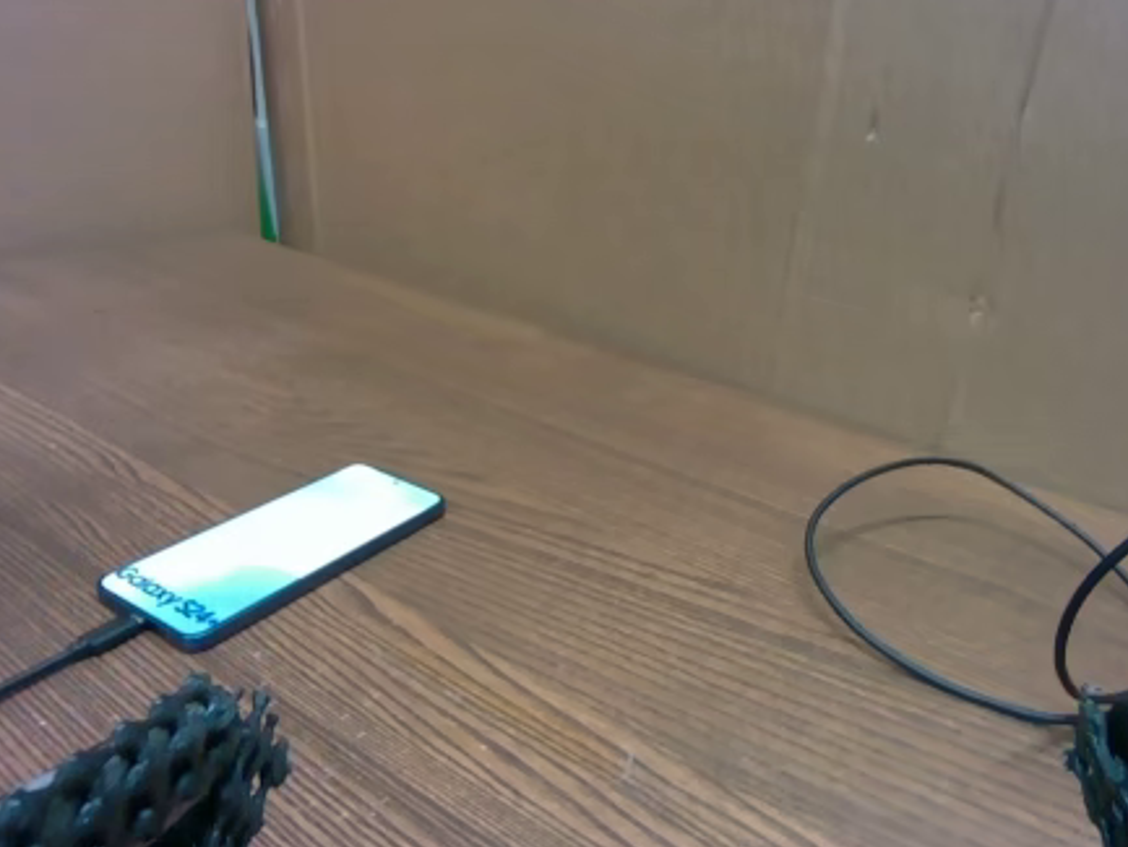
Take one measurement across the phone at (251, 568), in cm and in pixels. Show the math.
Real size ≈ 15.4 cm
Edge pixels: (144, 616), (427, 490)
Size in the image = √((427 − 144)² + (616 − 490)²) = 310 px
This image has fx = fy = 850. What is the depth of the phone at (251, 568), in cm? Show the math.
Depth = focal length × real size / size in the image = 850 × 15.4 / 310 = 42.2 cm
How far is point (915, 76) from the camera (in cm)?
57.8
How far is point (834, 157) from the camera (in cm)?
62.5
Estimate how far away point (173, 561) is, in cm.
40.8
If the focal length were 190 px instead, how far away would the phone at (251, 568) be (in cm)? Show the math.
Depth = focal length × real size / size in the image = 190 × 15.4 / 310 = 9.4 cm
